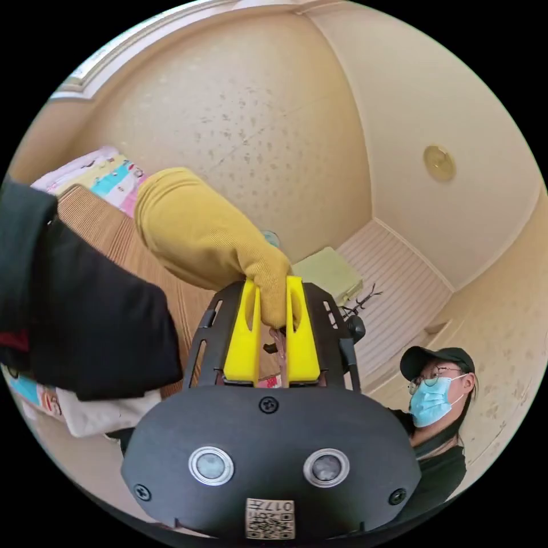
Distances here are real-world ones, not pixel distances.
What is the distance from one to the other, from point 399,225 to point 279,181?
2.36m

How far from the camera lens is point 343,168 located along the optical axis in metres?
1.79

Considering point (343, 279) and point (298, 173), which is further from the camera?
point (343, 279)

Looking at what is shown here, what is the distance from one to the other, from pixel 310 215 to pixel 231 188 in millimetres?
1215

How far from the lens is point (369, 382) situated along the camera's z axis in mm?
2155

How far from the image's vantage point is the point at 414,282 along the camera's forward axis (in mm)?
2255

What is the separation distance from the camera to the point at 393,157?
1.43 m

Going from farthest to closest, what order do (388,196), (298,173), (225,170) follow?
(388,196)
(298,173)
(225,170)

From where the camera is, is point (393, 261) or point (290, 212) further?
point (393, 261)

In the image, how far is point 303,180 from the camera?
173.9cm

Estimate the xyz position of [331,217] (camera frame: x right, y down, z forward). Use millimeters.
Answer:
(899, -1011, 2421)

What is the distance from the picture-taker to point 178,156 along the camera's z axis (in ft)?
3.27

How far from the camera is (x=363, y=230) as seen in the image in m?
3.00

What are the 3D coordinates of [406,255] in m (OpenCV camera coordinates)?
(2.484, -0.466, 2.457)

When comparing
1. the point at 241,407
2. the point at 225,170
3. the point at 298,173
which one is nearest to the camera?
the point at 241,407

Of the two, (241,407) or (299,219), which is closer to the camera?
(241,407)

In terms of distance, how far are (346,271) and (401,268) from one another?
3.730 ft

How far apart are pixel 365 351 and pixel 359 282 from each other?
121.1cm

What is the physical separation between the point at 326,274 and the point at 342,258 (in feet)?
1.44

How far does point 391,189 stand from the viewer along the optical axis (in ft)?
6.29

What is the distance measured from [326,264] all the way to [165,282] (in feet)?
8.46

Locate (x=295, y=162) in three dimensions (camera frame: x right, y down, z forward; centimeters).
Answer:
(22.3, -132.2, 152.5)

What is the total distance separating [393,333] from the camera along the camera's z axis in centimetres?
221.6
